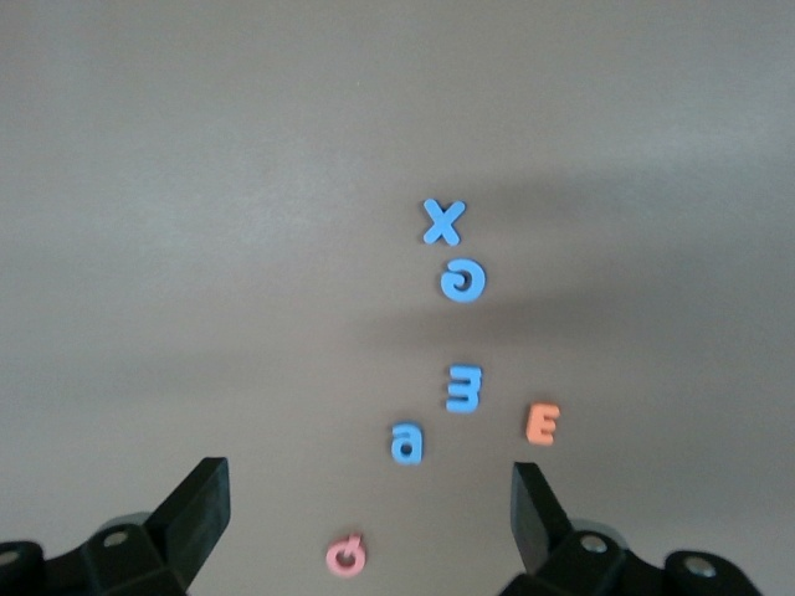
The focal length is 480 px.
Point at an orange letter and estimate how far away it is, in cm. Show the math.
Position in the image: (542, 416)
Edges: (537, 443), (546, 404)
Apparent size = √((546 - 537)² + (443 - 404)²) = 40 px
True size ≈ 3.4 cm
Distance from the camera = focal length · true size / apparent size = 480 · 3.4 / 40 = 40.8 cm
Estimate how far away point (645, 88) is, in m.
0.341
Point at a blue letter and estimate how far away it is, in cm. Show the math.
Position in the image: (465, 276)
Edges: (441, 280), (485, 280)
Apparent size = 485 - 441 = 44 px
True size ≈ 3.3 cm
Distance from the camera = focal length · true size / apparent size = 480 · 3.3 / 44 = 36.0 cm
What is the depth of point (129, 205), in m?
0.360
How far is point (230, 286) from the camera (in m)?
0.372
